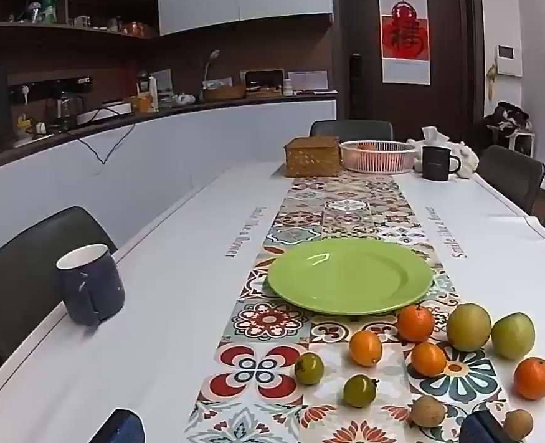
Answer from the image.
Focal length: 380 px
### Give me the depth of the green plate at x=350, y=275.
A: 20 inches
B: 33 inches
C: 89 inches
D: 55 inches
A

### Is the dark blue mug at x=91, y=283 more than 8 inches from where the picture was taken?
A: Yes
B: No
A

### Estimate how far from the lens the pink basket at x=379, y=156 is.
A: 28 inches
B: 18 inches
C: 44 inches
C

### i need the depth for the wicker box at x=312, y=157
A: 162 inches
B: 85 inches
C: 24 inches
D: 45 inches
D

### What's the distance from my viewpoint to the black mug at x=438, y=163?
A: 91 inches
B: 62 inches
C: 28 inches
D: 42 inches
D

### Is pixel x=269, y=195 farther from the camera than pixel x=64, y=336, or is it the other way around?
A: pixel x=269, y=195
B: pixel x=64, y=336
A

### distance from camera to pixel x=270, y=54?
A: 92 inches
B: 222 inches
C: 143 inches
A

